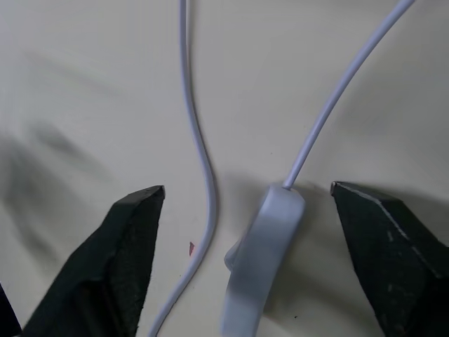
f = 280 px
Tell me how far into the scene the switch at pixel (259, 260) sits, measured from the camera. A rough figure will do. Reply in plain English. Roughly 4 in from the viewpoint.
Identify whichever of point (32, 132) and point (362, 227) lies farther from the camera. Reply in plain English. That's point (32, 132).
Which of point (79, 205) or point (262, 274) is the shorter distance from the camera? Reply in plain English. Point (262, 274), it seems.
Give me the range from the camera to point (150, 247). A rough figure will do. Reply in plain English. Depth: 3 in.
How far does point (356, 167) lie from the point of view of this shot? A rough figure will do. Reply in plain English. Roughly 4 in.
